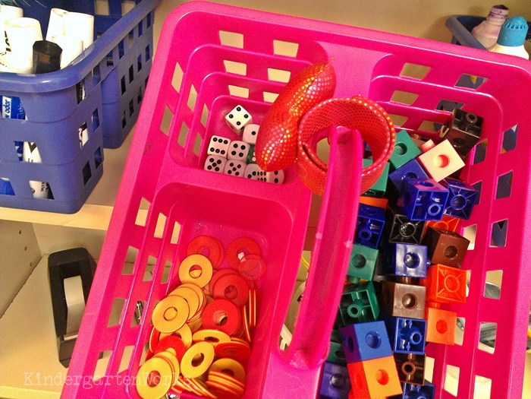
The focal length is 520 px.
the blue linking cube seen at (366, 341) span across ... 18 mm
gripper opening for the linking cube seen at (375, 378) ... 19 mm
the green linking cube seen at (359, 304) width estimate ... 23 mm
